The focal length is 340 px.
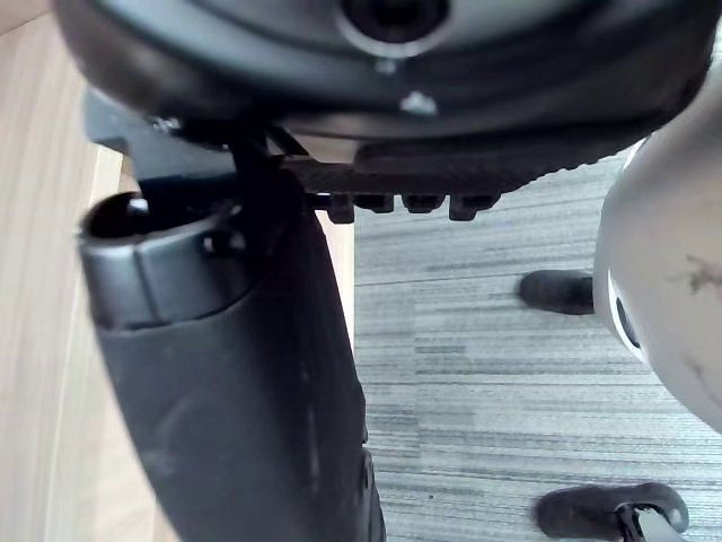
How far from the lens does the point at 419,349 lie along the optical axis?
634mm

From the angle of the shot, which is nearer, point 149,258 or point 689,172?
point 149,258

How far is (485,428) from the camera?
1.892 feet

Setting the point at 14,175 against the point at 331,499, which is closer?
the point at 331,499

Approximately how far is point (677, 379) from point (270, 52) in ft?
0.41

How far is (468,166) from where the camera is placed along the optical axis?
0.06m

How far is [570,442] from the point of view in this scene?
1.752ft

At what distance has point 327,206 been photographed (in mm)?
99

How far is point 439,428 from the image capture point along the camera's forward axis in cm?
60.1

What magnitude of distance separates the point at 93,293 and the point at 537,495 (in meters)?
0.67

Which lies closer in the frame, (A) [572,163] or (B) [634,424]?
(A) [572,163]

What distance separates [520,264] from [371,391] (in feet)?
1.17

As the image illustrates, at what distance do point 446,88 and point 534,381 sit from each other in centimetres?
61.6

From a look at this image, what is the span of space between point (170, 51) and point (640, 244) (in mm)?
115

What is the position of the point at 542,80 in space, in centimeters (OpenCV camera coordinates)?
(2.2, -2.5, 4.3)

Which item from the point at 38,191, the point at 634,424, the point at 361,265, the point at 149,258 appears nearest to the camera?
the point at 149,258

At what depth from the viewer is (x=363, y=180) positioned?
0.236ft

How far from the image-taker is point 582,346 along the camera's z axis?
1.801ft

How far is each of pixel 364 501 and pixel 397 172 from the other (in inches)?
3.01

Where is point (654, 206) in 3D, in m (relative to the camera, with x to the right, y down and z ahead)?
(0.074, -0.018, 0.088)

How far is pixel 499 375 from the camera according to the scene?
0.58 meters

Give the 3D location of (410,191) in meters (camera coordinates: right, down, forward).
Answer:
(0.010, -0.020, 0.081)

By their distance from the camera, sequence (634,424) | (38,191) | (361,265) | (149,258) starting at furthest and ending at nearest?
(361,265), (634,424), (38,191), (149,258)
